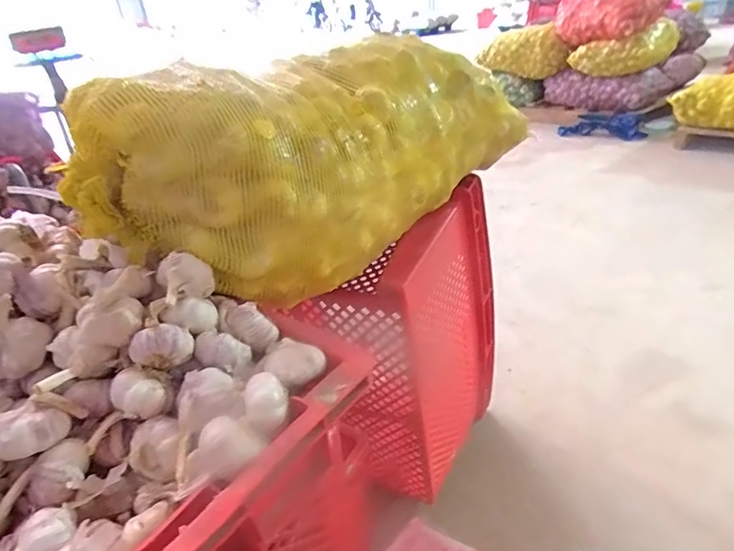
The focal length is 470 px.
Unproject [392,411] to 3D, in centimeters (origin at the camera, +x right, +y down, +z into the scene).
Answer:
(4.3, 22.7, 79.1)

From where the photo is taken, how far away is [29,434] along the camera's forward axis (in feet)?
1.20

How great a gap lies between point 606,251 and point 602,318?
0.39 m

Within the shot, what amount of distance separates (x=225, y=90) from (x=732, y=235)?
5.987 ft

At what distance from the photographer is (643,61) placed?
7.664ft

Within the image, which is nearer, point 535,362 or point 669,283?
point 535,362

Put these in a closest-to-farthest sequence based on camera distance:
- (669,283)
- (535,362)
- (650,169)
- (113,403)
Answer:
(113,403)
(535,362)
(669,283)
(650,169)

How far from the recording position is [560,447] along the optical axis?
3.410 feet

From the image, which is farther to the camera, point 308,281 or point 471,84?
point 471,84

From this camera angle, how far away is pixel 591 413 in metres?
1.10

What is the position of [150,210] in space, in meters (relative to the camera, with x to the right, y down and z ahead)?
(-0.214, -0.065, 0.469)

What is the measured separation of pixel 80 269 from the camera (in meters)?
0.43

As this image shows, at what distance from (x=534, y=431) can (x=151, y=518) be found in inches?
37.17

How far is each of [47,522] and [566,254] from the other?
1.64m

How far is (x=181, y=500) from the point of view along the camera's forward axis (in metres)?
0.34

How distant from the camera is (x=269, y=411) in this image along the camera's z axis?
0.37m

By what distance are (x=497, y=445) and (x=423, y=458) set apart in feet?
1.07

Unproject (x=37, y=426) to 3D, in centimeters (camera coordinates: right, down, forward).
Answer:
(-25.8, 11.8, 37.0)

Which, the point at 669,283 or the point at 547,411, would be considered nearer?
the point at 547,411

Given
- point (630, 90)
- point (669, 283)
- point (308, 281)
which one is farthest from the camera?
point (630, 90)

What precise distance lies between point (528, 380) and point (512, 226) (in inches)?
34.26

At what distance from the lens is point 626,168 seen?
220.2 centimetres

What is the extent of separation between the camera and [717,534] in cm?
84.7
